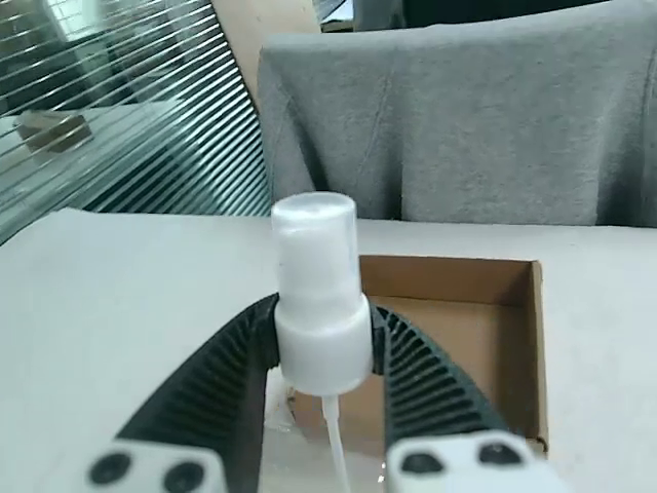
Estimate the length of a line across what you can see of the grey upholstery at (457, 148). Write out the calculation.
True size: about 19.4 cm
Edges: (457, 25), (457, 222)
Size in pixels = 222 - 25 = 197 px
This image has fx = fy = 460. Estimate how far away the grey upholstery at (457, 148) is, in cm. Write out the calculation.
Distance from the camera = focal length * true size / size in pixels = 460 * 19.4 / 197 = 45.3 cm
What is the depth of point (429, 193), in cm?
49.9
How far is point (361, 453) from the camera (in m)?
0.30
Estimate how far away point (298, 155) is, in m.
0.57
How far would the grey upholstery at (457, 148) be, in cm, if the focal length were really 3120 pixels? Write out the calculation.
Distance from the camera = focal length * true size / size in pixels = 3120 * 19.4 / 197 = 307.2 cm
